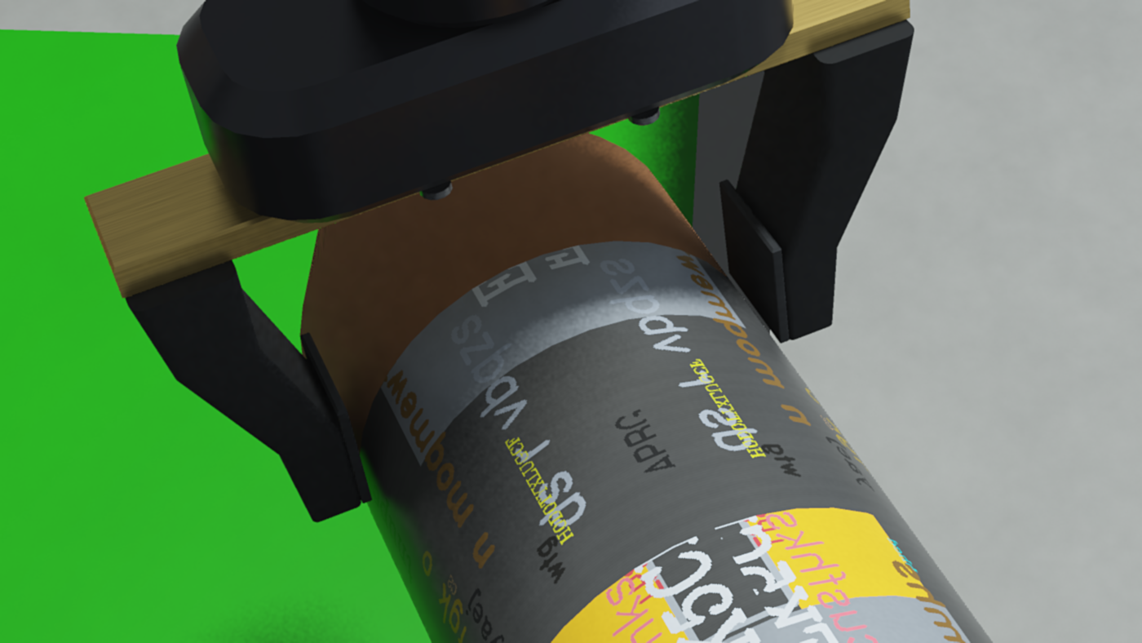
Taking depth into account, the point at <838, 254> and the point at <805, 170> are 1.561 m apart.
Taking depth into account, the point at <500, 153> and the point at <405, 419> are 0.059 m apart.
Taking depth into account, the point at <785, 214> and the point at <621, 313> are 0.038 m apart.
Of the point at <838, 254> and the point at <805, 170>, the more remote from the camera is the point at <838, 254>.
